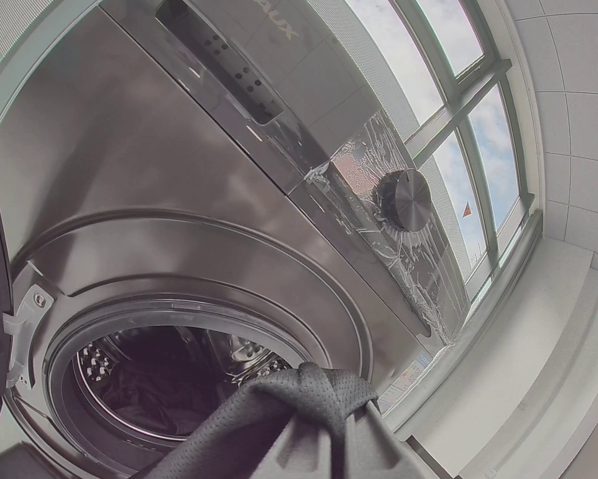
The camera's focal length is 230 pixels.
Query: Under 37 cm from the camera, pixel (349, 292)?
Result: Yes.
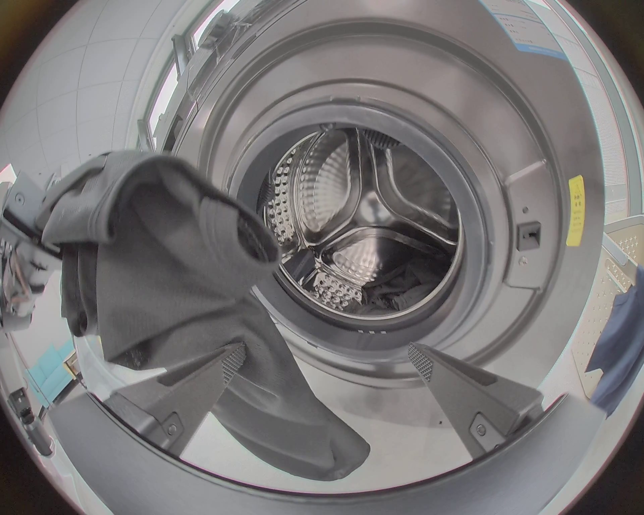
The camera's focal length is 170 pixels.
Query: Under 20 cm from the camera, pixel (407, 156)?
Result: No.
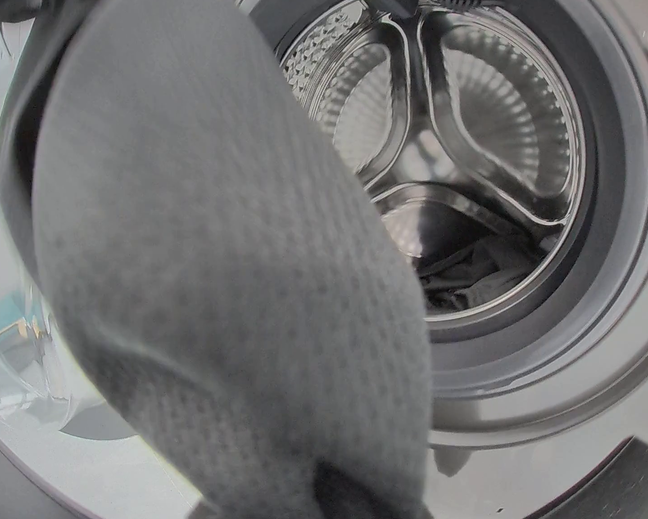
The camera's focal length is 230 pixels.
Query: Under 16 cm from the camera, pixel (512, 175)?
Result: No.
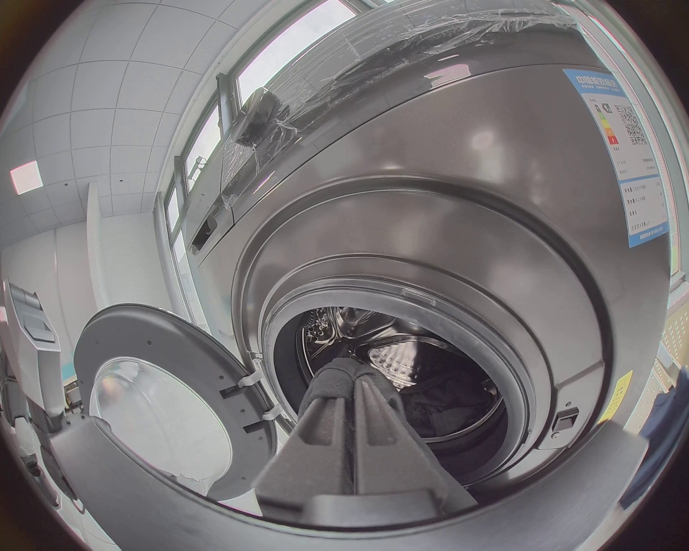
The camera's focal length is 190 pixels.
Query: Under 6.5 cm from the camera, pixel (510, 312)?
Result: No.
